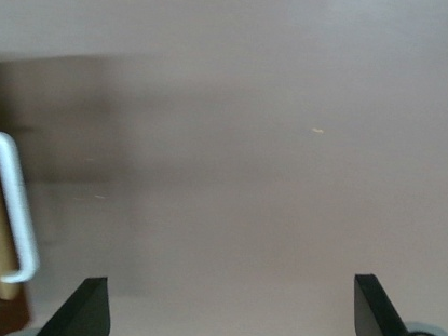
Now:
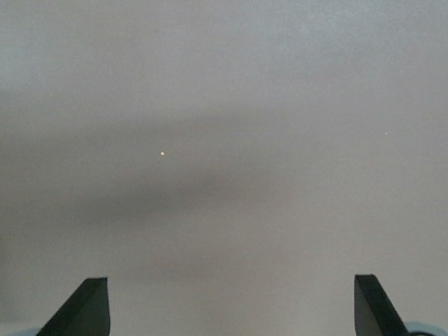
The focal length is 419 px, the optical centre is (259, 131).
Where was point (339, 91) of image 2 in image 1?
out of view
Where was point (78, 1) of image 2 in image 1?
out of view
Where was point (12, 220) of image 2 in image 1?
[148, 190]
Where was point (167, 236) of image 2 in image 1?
[311, 215]
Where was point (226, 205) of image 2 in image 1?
[376, 187]
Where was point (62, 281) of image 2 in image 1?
[193, 256]
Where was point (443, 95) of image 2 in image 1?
out of view
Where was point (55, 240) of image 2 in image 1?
[192, 213]
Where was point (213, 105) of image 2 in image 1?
[377, 81]
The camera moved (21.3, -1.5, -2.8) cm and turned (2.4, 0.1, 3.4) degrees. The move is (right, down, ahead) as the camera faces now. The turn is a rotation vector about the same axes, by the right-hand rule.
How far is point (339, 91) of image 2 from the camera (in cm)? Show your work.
Same point in image 1: out of view, so can't triangulate
Depth by eye ≈ 56.8 cm
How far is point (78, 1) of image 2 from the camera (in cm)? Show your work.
Same point in image 1: out of view, so can't triangulate
Depth by eye ≈ 55.3 cm
